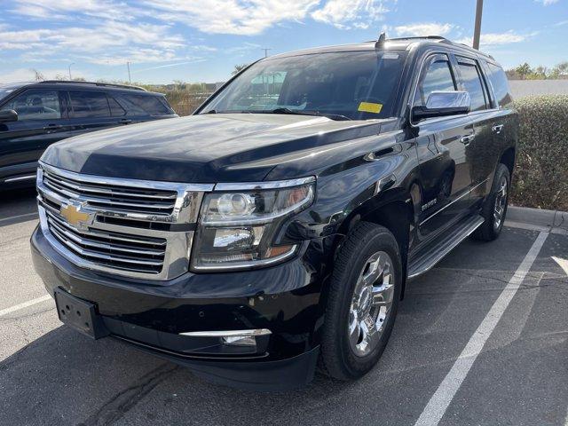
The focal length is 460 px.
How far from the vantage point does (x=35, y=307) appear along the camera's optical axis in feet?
12.0

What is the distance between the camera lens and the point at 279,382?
2.14 m

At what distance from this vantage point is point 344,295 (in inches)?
90.4

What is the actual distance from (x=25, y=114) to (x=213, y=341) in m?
6.62

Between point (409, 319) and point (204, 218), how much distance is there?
2.13 metres

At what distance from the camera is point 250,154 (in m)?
2.19

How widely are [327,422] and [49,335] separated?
2.04 metres

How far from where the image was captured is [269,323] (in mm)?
2016

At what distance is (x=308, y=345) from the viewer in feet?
7.04

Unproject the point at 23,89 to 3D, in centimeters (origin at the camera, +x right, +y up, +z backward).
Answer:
(-394, 187, -703)

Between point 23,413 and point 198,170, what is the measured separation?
1.65m

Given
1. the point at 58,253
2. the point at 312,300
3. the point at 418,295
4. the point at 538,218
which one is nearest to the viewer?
the point at 312,300

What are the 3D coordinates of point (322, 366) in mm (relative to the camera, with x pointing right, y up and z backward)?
(201, -800, -2416)

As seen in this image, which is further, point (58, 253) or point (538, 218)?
point (538, 218)

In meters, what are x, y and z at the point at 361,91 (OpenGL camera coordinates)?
(0.54, 0.84, -3.24)

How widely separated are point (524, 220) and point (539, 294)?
8.67 ft

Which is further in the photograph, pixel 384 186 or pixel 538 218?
pixel 538 218

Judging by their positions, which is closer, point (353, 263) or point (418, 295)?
point (353, 263)

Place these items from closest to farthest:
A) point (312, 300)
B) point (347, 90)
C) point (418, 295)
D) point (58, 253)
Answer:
point (312, 300), point (58, 253), point (347, 90), point (418, 295)

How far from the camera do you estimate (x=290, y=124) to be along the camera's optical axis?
2846 millimetres

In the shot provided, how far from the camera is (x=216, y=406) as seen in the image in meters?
2.54

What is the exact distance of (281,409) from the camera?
251cm

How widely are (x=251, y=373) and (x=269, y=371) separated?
0.08m
